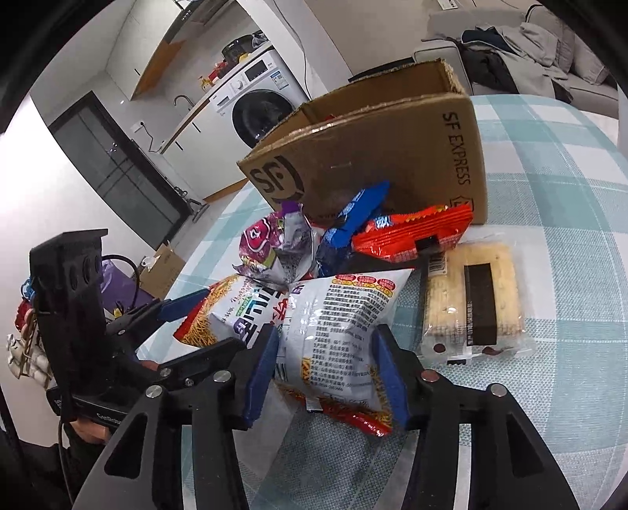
Depth reading at the spot at (338, 138)? -> Approx. 15.4 cm.
What's the depth of the spot at (172, 170) in this frame? -> Approx. 228.8 cm.
So how far away from us is the spot at (192, 229) in this picture? -> Approx. 247.3 cm.
